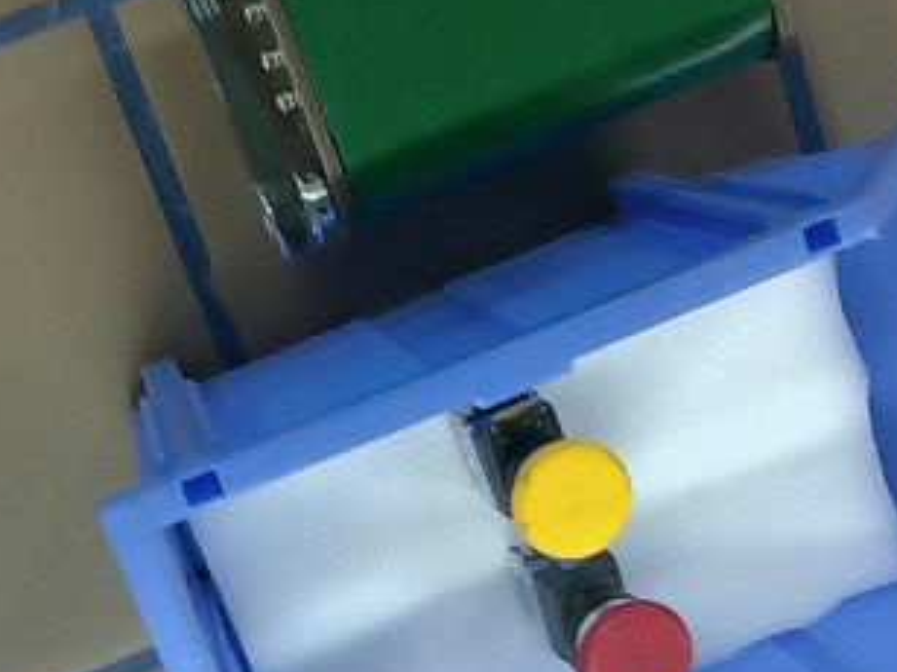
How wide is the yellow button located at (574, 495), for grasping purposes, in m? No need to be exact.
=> 0.04 m
